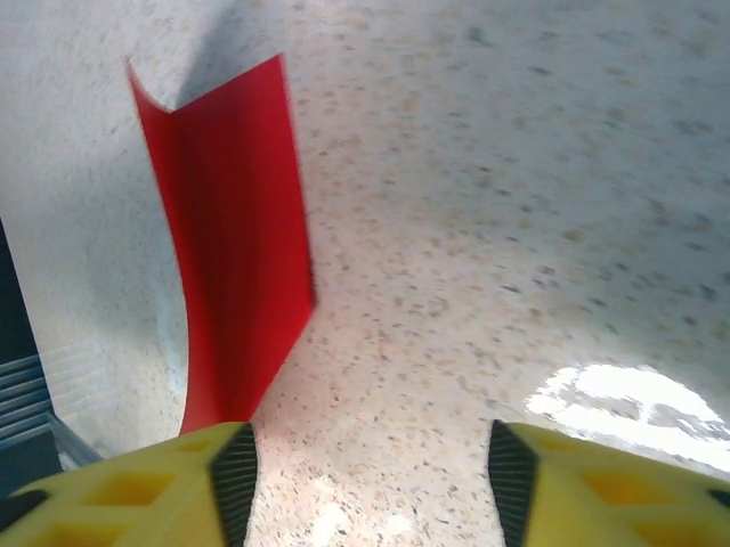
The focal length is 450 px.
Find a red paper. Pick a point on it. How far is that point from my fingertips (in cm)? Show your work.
Where the fingertips would meet: pixel (373, 443), depth ~ 9.3 cm
Red paper: pixel (221, 150), depth ~ 20.5 cm
Ahead = object depth - fingertip depth = 20.5 - 9.3 = 11.2 cm
Right of the fingertips ~ -6.8 cm
Down from the fingertips ~ -9.3 cm
Distance = sqrt(ahead**2 + right**2 + down**2) = sqrt(11.2**2 + (-6.8)**2 + (-9.3)**2) = 16.1 cm
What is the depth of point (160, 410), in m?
0.34
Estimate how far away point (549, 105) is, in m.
0.11
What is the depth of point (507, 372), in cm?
13.2
